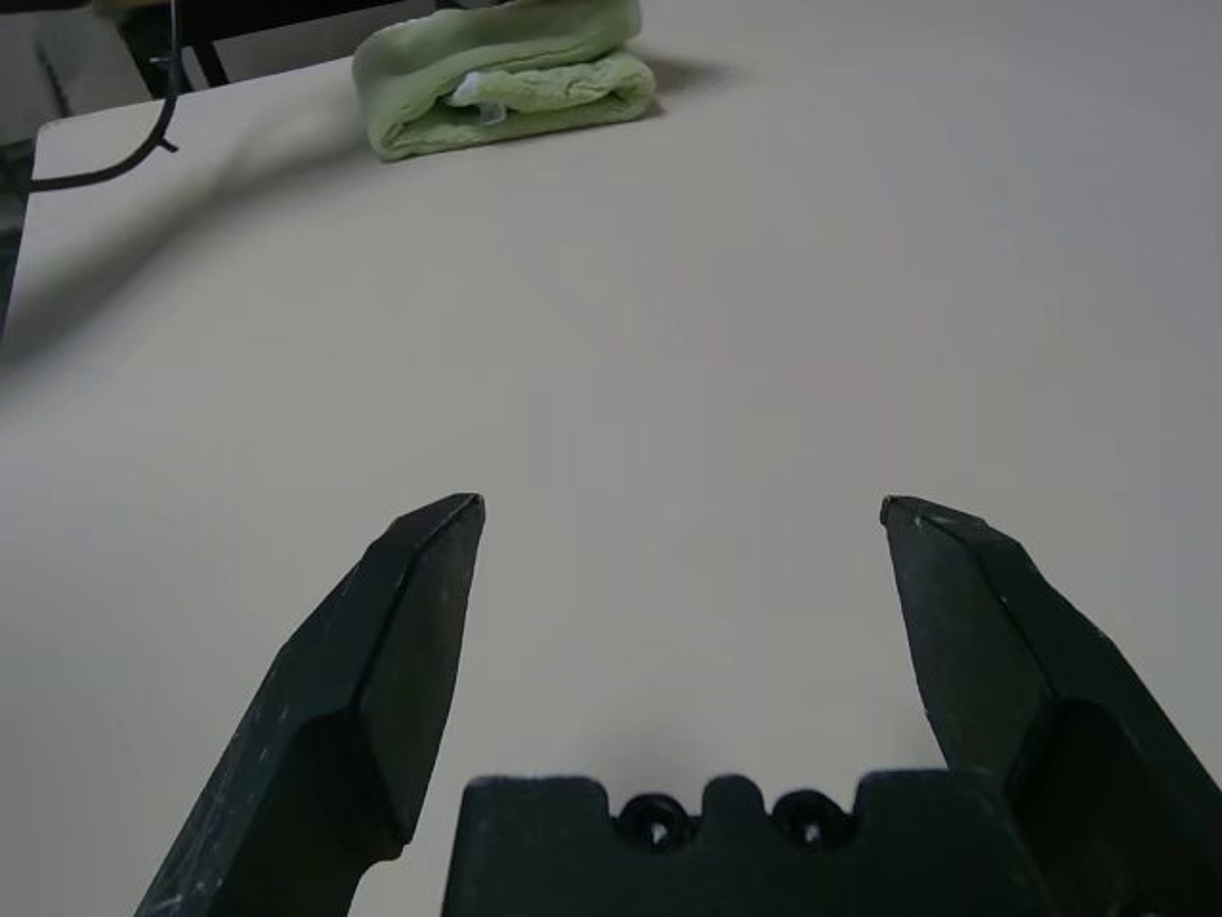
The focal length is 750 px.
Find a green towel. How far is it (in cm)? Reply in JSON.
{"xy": [524, 67], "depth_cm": 48.7}
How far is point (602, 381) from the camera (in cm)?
28.0
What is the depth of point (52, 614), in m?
0.219
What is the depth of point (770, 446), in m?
0.249
